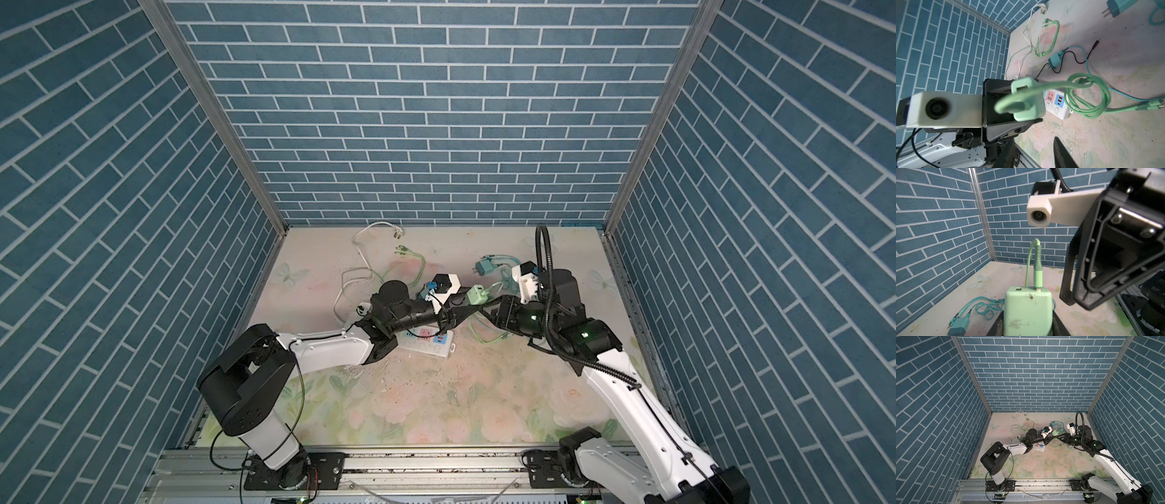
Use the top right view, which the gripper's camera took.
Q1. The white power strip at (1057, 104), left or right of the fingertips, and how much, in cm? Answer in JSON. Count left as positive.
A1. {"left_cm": -8.5}

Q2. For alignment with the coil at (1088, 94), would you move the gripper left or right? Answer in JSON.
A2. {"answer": "right"}

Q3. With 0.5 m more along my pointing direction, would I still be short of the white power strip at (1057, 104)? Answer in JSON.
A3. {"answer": false}

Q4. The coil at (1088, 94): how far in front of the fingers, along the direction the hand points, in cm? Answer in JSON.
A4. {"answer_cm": 17.7}

